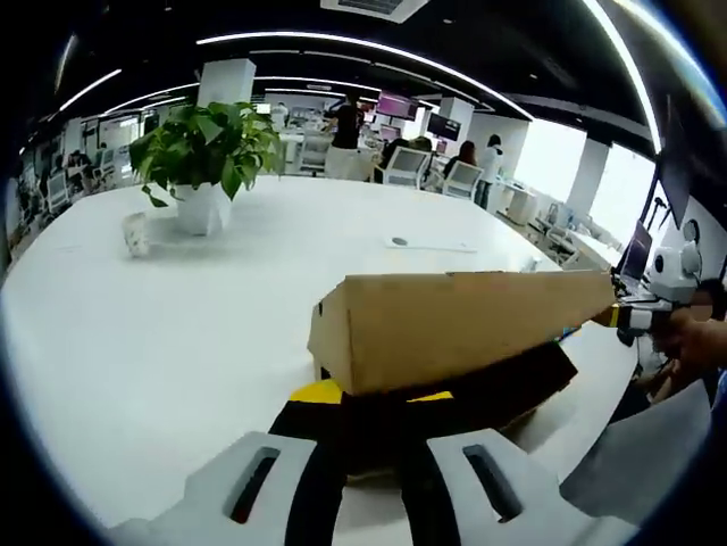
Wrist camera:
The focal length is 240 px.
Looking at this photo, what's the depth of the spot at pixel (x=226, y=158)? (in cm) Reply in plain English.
The spot at pixel (x=226, y=158) appears at a camera distance of 33.2 cm.
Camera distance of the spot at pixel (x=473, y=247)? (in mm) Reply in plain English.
Along the camera's viewing axis, the spot at pixel (x=473, y=247) is 667 mm out.
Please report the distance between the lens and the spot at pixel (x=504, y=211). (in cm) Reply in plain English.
Looking through the camera, the spot at pixel (x=504, y=211) is about 432.5 cm away.
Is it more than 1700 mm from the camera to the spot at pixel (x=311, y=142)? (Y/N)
Y.
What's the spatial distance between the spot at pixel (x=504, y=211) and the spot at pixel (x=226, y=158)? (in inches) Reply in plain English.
Measured in 3D, the distance from the spot at pixel (x=504, y=211) to the spot at pixel (x=226, y=158) is 200.8 in.
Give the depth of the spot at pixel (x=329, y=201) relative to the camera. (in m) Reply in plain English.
Relative to the camera, the spot at pixel (x=329, y=201) sits at a depth of 0.748 m.
